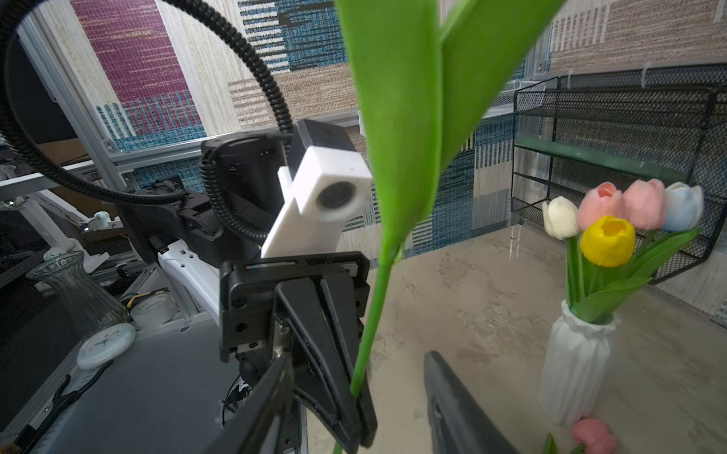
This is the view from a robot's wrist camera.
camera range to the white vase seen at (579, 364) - 12.1 inches
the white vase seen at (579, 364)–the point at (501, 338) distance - 7.6 inches
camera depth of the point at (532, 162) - 30.0 inches
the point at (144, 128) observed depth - 21.2 inches
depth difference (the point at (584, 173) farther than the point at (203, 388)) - 4.5 inches
